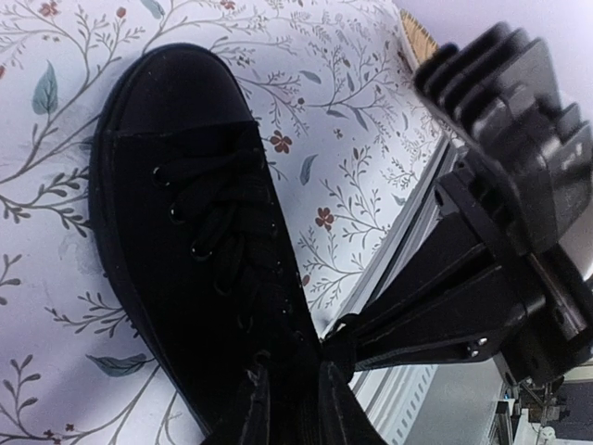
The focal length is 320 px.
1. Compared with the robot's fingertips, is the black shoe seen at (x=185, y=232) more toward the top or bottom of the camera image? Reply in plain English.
The black shoe seen at (x=185, y=232) is nearer the top of the camera image than the robot's fingertips.
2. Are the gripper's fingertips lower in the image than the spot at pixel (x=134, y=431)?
No.
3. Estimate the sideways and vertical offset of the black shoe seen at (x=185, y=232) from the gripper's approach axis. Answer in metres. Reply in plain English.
In gripper coordinates, pointing the fingers straight at the black shoe seen at (x=185, y=232) calls for a shift of 0.04 m left and 0.03 m up.
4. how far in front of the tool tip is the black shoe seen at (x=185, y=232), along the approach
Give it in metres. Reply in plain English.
Along where the gripper points, the separation between its tips and the black shoe seen at (x=185, y=232) is 0.04 m.
